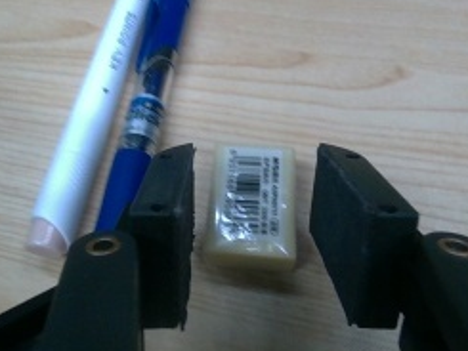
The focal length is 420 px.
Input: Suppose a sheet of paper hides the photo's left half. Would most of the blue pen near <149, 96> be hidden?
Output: yes
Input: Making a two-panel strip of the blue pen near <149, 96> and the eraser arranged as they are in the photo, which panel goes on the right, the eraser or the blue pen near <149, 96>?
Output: the eraser
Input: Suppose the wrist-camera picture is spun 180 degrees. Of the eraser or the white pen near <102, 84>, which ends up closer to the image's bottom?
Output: the white pen
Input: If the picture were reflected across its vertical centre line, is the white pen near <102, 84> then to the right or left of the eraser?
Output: right
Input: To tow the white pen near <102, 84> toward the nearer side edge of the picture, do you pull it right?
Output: no
